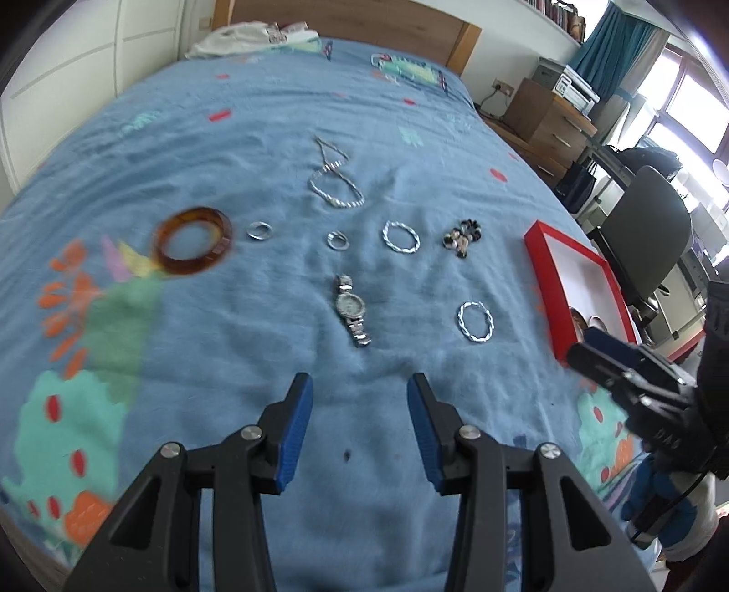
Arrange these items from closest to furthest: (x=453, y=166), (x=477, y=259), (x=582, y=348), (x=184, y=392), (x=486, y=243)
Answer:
(x=582, y=348)
(x=184, y=392)
(x=477, y=259)
(x=486, y=243)
(x=453, y=166)

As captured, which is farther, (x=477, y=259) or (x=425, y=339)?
(x=477, y=259)

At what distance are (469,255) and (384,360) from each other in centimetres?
16.3

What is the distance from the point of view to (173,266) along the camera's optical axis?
194 mm

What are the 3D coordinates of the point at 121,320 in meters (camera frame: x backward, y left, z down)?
(-0.160, 0.188, 0.011)

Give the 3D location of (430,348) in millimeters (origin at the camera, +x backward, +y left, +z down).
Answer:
(-219, -56, 34)

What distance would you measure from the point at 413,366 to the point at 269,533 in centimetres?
15.9

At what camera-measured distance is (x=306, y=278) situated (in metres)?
0.23

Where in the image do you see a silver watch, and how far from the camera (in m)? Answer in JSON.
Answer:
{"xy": [351, 311], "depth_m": 0.221}

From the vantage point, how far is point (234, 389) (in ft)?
0.55

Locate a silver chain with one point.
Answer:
[335,181]

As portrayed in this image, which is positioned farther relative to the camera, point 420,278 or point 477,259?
point 477,259

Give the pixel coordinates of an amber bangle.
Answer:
(194, 247)

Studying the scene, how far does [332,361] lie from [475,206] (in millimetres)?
312

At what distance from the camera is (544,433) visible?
20.4 centimetres

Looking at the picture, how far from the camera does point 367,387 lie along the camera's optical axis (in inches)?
7.62

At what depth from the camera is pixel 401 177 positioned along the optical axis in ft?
1.11

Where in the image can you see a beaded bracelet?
[463,232]

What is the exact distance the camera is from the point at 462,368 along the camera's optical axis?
0.711 ft

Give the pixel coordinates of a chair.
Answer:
(646, 227)

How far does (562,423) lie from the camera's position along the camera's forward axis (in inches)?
8.47

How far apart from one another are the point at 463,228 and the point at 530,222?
0.639ft

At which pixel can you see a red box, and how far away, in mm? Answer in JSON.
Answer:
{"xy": [538, 254], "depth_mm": 325}
